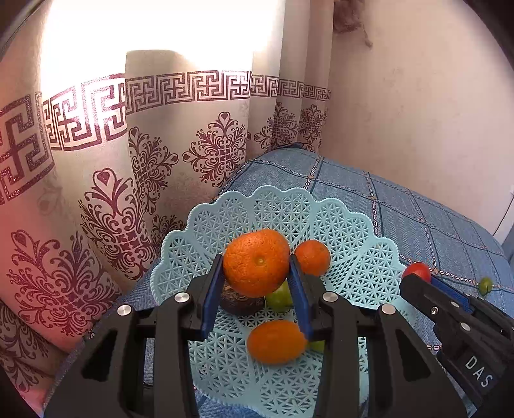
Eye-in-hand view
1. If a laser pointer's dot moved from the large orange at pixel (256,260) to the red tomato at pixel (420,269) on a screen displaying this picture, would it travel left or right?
Right
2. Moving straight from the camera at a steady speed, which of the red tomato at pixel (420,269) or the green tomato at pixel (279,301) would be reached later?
The green tomato
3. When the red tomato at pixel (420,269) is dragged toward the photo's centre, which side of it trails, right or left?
Right
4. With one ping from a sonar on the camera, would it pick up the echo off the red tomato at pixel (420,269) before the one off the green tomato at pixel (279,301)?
Yes
